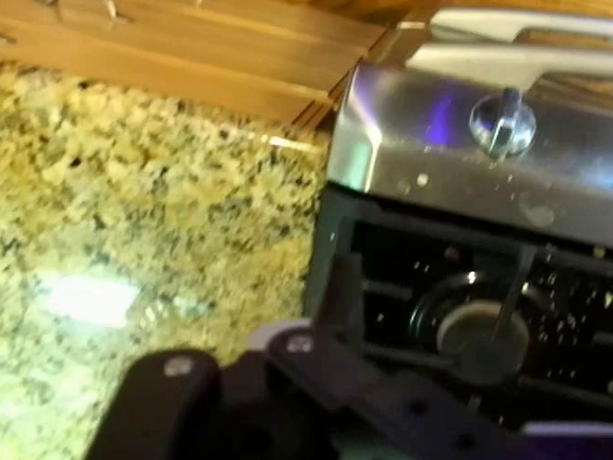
Quick one: the spot at x=378, y=105 or the spot at x=495, y=22, which is farther out from the camera?
Options: the spot at x=378, y=105 | the spot at x=495, y=22
Answer: the spot at x=495, y=22
Depth to the spot at x=544, y=52, please.
Options: 21.7 inches | 45.1 inches
Answer: 21.7 inches
What is the depth value of the spot at x=414, y=57?
Options: 11.1 inches | 22.5 inches | 7.8 inches | 15.8 inches
Answer: 22.5 inches
Next: the spot at x=605, y=22 or the spot at x=304, y=290, which is closer to the camera?
Options: the spot at x=304, y=290 | the spot at x=605, y=22
Answer: the spot at x=304, y=290
